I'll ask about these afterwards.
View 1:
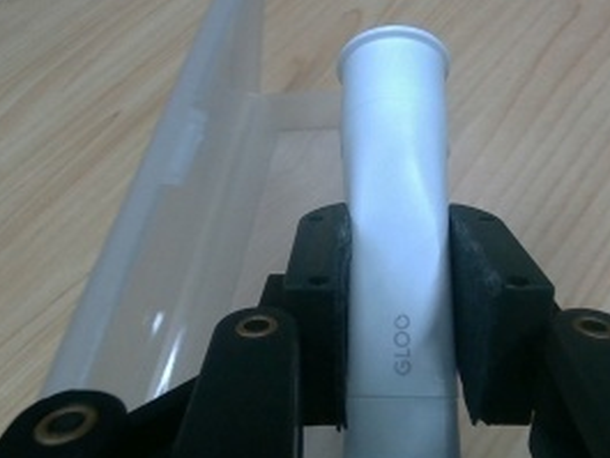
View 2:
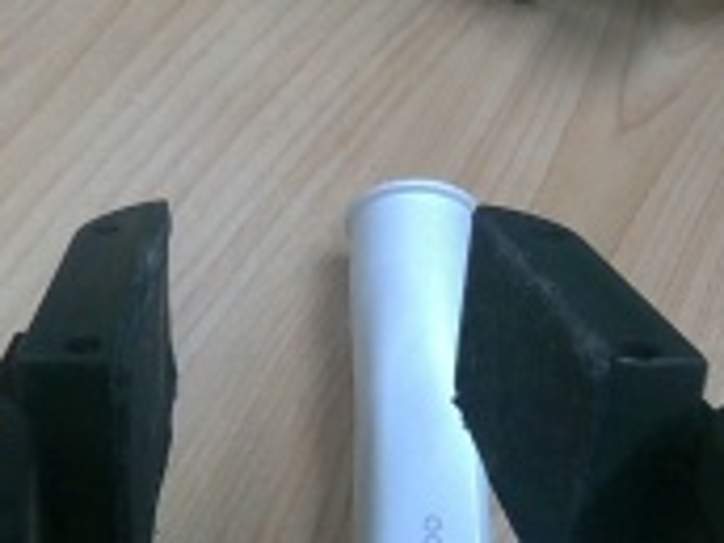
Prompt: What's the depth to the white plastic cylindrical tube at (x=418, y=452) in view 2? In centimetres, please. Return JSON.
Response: {"estimate_cm": 14.8}

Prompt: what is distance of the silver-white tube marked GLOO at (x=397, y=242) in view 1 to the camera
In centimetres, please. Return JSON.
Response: {"estimate_cm": 8.7}

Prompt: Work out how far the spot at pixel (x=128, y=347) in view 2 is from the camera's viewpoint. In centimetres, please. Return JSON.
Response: {"estimate_cm": 7.8}

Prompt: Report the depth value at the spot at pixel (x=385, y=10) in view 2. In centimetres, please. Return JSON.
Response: {"estimate_cm": 23.7}

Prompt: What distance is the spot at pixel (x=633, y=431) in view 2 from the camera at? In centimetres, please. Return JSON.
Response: {"estimate_cm": 7.8}

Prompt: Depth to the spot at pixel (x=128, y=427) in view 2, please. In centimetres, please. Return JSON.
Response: {"estimate_cm": 7.6}

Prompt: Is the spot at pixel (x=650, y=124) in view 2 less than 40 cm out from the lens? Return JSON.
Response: {"estimate": true}

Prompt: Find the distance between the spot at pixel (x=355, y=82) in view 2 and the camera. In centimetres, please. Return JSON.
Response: {"estimate_cm": 22.1}

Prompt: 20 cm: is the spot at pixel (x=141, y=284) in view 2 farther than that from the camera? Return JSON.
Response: {"estimate": false}

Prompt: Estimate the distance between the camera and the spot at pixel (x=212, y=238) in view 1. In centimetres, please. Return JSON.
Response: {"estimate_cm": 17.6}

